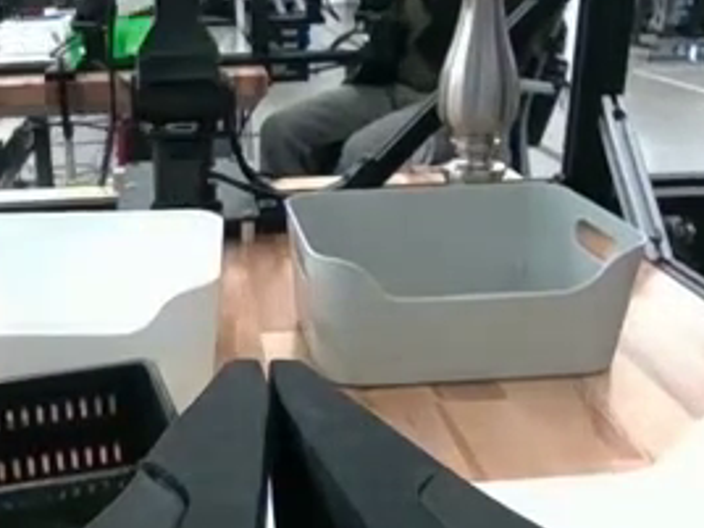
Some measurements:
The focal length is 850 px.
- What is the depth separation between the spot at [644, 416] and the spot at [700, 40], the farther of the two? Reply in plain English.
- The gap is 5208 millimetres.
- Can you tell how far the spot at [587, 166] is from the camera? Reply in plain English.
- It's about 822 millimetres away.
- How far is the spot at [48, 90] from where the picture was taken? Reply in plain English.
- It's 1733 millimetres away.
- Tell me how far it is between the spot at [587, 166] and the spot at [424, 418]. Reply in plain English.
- Looks like 417 millimetres.
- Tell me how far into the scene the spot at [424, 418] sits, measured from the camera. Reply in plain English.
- Roughly 483 millimetres from the viewpoint.
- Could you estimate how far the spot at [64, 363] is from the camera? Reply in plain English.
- The camera is 439 millimetres from the spot at [64, 363].
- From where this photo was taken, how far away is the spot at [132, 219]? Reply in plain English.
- That's 556 millimetres.
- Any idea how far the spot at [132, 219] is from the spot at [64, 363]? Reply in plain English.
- They're about 144 millimetres apart.
